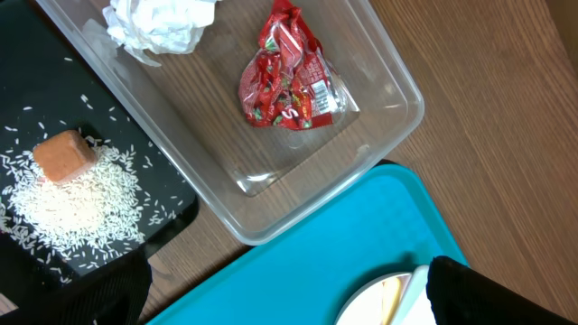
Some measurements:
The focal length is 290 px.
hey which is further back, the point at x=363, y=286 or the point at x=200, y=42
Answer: The point at x=363, y=286.
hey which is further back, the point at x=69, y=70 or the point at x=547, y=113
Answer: The point at x=547, y=113.
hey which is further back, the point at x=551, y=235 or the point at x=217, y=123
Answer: The point at x=551, y=235.
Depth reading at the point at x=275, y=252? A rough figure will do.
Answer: 33cm.
